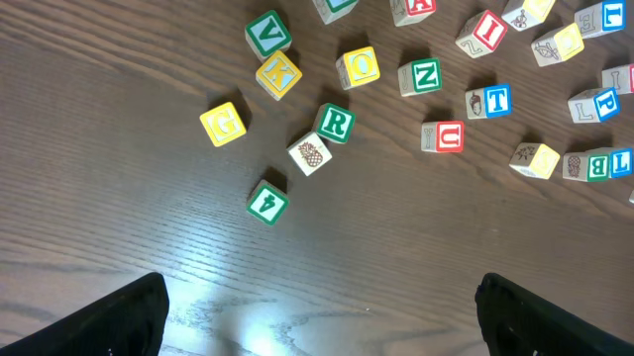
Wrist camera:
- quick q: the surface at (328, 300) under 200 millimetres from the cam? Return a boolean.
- false
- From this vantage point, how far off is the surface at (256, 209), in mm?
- 293 millimetres
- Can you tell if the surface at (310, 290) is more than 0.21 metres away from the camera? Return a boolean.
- true
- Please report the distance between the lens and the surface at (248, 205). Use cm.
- 29.1 centimetres
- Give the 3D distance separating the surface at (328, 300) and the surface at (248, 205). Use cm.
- 14.4 centimetres
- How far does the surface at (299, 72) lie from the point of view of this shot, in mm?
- 284 millimetres
